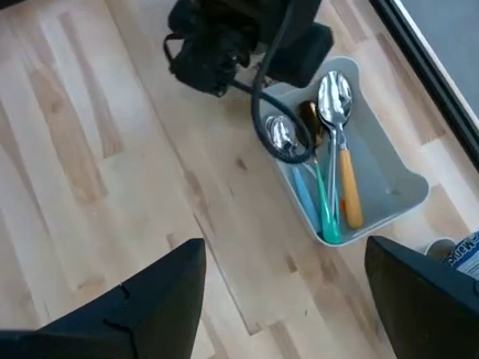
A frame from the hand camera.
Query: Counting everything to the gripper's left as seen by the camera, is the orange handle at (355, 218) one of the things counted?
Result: no
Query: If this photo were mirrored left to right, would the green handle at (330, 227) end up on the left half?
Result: yes
